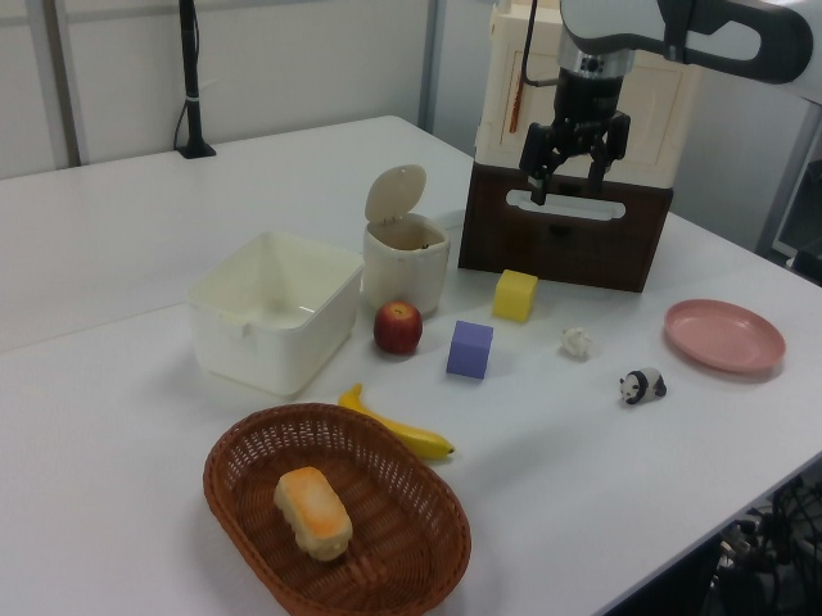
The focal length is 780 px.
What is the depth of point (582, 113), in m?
0.916
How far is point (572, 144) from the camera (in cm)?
94.7
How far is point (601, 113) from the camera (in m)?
0.917
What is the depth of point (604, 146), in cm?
97.8
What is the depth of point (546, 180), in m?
0.969
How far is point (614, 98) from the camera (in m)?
0.915
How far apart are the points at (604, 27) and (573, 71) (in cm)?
17.4
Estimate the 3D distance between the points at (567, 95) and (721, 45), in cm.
27.2
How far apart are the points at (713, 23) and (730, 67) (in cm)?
3.9
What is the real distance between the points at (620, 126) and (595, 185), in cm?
8.4
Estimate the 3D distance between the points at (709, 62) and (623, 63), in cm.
21.9
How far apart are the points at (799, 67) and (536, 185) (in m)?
0.384
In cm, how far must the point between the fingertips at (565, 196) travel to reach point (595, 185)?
4.5
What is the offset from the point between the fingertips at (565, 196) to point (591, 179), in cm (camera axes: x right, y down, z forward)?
3.6, -2.6, 1.3
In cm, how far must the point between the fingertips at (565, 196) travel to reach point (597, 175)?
5.1
